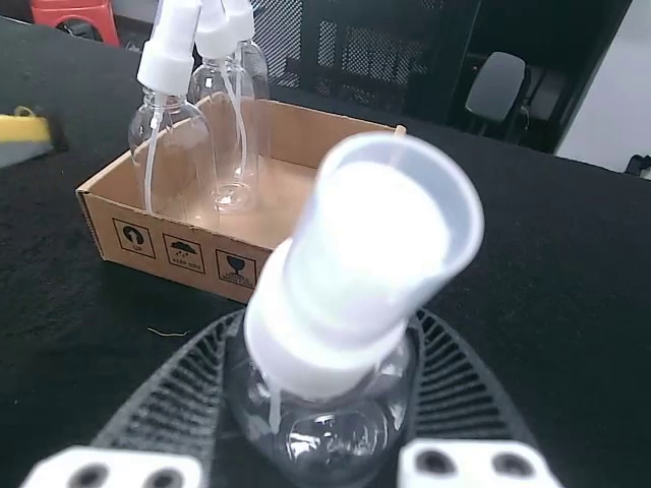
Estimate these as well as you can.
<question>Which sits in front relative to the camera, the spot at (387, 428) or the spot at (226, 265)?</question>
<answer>The spot at (387, 428)</answer>
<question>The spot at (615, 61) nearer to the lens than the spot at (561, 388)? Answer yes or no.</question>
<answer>No</answer>
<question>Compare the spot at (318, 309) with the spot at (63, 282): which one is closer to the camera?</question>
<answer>The spot at (318, 309)</answer>
